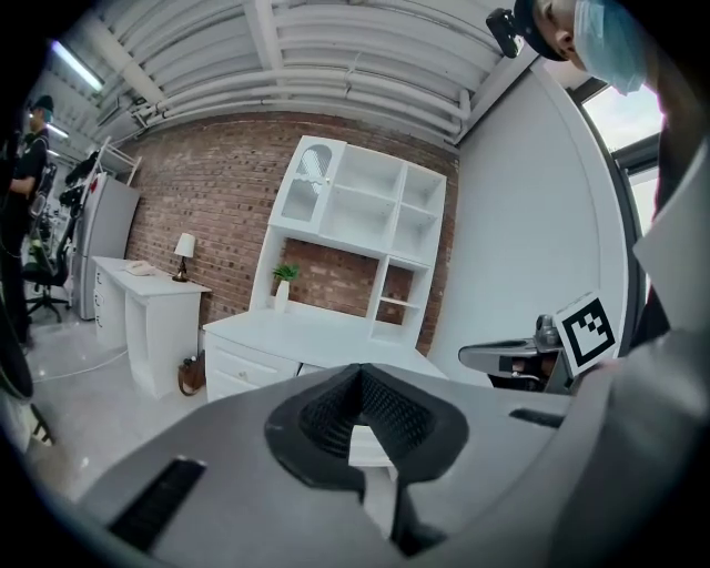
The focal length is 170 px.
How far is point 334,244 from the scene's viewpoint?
1039mm

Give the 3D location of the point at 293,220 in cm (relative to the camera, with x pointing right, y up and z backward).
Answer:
(-34.9, 35.0, -87.3)

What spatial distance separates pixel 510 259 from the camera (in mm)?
750

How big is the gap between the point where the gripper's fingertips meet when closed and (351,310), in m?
1.14

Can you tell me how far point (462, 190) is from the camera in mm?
1270

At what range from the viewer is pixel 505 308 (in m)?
0.73

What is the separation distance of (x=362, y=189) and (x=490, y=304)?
3.840ft

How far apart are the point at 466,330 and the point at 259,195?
72.58 inches

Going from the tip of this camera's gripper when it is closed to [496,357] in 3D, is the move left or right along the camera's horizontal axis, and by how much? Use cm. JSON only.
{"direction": "right", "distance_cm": 16.0}

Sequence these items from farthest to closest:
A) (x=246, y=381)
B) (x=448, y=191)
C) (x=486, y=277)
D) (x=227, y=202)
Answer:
(x=448, y=191) > (x=227, y=202) > (x=486, y=277) > (x=246, y=381)

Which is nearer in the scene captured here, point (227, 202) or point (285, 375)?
point (285, 375)

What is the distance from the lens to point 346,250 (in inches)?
44.35

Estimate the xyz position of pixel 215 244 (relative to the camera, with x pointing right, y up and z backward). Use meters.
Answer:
(-1.162, 0.317, -1.135)

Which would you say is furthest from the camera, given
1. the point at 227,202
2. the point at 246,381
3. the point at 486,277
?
the point at 227,202

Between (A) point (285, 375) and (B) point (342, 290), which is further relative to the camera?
(B) point (342, 290)

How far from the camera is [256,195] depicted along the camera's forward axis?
3.818 ft

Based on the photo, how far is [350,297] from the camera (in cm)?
123.3

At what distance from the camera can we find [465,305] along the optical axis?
40.90 inches

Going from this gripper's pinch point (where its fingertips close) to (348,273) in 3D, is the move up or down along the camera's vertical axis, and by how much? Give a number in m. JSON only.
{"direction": "up", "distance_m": 0.122}

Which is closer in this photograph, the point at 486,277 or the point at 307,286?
the point at 486,277

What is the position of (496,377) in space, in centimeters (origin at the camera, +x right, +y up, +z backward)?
(17.8, -12.1, -15.9)

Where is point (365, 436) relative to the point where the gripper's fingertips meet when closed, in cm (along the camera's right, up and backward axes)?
(1.4, -30.8, -20.1)

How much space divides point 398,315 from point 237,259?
1341 millimetres

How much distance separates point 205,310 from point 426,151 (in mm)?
2464

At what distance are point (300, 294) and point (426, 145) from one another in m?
1.82

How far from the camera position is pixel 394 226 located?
3.106 ft

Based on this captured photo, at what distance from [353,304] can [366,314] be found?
140mm
